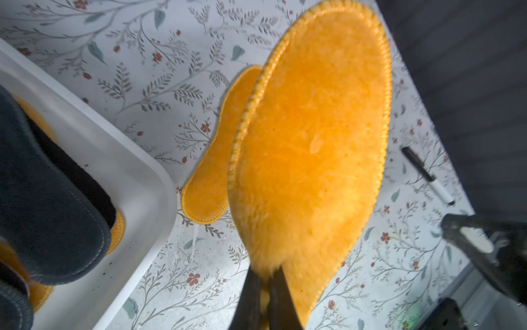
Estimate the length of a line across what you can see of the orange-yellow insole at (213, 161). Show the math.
Real size ≈ 19.1 cm
Opposite edges: (198, 223), (233, 83)
Size in pixels = √((233 − 198)² + (223 − 83)²) = 144 px
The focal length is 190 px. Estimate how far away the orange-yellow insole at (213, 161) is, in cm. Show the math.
Distance from the camera = focal length × real size / size in pixels = 190 × 19.1 / 144 = 25.2 cm
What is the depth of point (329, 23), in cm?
7.3
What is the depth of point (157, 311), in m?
0.206
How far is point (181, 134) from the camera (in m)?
0.249
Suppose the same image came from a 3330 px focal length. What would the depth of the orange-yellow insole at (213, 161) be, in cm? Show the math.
Distance from the camera = focal length × real size / size in pixels = 3330 × 19.1 / 144 = 441.7 cm
